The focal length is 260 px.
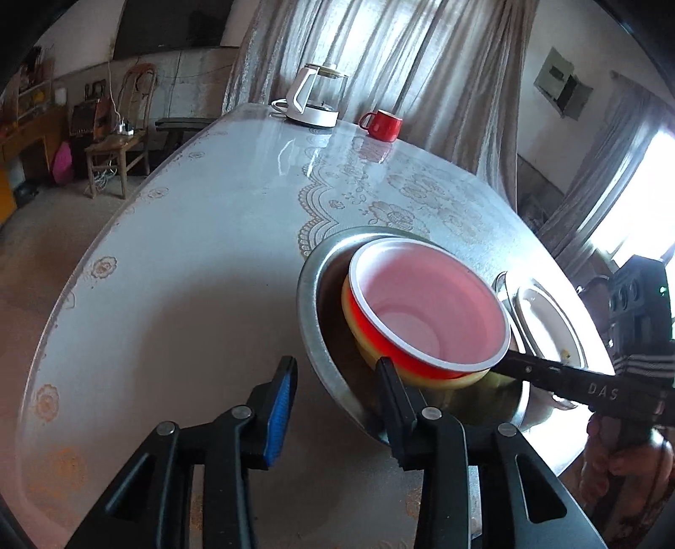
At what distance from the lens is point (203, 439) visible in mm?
63

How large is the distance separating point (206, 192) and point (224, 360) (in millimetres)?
206

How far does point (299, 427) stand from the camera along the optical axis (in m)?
0.137

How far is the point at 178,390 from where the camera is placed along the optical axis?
12.6cm

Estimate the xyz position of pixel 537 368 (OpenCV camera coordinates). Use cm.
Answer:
(13.3, 4.9, 12.7)

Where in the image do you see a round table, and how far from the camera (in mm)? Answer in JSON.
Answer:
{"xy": [203, 237], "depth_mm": 209}

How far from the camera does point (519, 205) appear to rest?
2217mm

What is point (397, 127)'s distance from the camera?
64.5cm

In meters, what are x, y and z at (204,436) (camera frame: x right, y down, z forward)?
(-0.041, 0.044, 0.065)

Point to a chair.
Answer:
(122, 140)

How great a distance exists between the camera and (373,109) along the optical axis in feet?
4.963

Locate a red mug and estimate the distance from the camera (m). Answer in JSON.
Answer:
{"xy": [382, 125], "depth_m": 0.635}

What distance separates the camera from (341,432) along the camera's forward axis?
143 mm

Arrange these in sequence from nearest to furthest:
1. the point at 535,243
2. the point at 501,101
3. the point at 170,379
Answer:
the point at 170,379, the point at 535,243, the point at 501,101

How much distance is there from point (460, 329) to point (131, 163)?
223.6cm

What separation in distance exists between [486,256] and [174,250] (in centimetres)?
43.1

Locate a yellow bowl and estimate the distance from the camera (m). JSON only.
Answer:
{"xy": [426, 382], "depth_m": 0.122}

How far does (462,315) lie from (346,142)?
53.2 cm

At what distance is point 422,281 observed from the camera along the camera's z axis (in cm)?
18.8

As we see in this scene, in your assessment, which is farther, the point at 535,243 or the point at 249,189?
the point at 535,243

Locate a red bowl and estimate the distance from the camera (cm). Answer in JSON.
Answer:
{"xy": [426, 313], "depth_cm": 18.7}

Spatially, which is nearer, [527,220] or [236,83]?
[236,83]

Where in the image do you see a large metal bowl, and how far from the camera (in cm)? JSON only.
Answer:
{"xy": [314, 304], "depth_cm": 12.9}
